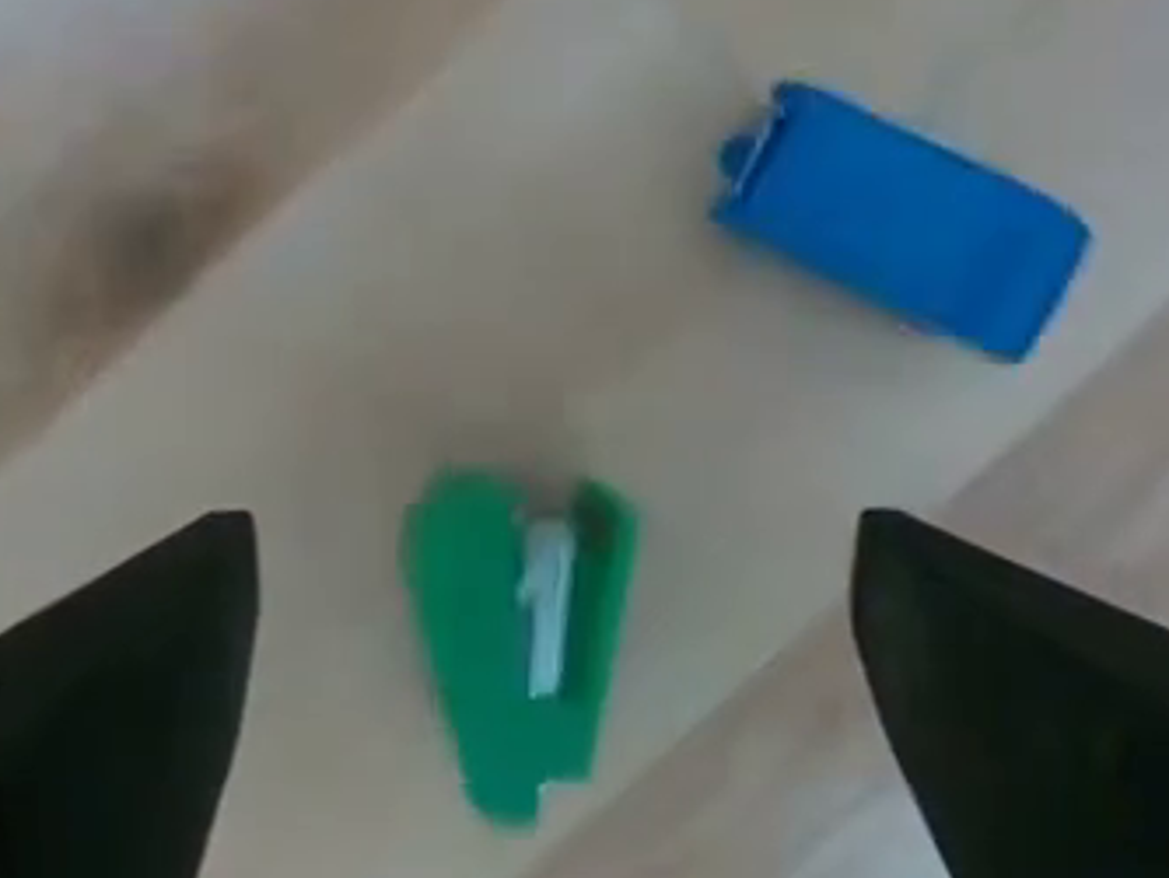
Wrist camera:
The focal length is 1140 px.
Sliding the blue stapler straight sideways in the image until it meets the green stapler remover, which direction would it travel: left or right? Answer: Left
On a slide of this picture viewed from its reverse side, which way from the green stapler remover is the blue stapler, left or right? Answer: Left
